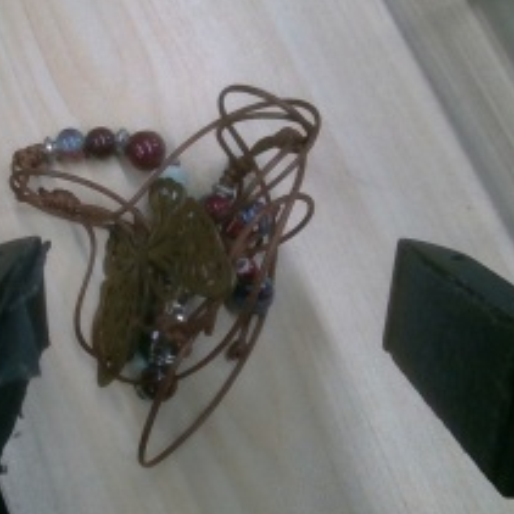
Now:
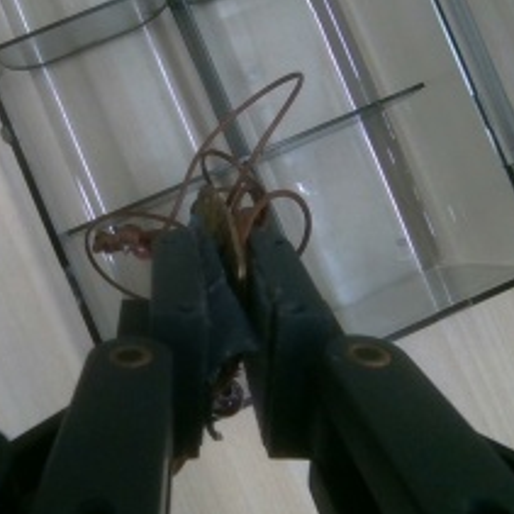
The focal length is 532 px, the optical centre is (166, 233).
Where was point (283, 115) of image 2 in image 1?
out of view
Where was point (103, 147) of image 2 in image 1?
out of view
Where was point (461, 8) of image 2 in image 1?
out of view
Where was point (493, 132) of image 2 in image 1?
out of view
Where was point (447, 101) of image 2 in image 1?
out of view
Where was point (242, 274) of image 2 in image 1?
on the gripper
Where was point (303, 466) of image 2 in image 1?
out of view
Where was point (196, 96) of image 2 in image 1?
out of view
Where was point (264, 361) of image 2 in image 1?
on the gripper
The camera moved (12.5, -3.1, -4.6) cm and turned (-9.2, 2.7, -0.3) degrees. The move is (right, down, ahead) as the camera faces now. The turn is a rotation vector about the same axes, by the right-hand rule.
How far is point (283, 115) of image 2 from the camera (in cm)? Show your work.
Match in image 1: out of view, so can't triangulate
Depth: about 18.6 cm
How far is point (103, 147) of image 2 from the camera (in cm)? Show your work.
Match in image 1: out of view, so can't triangulate
Depth: about 18.3 cm
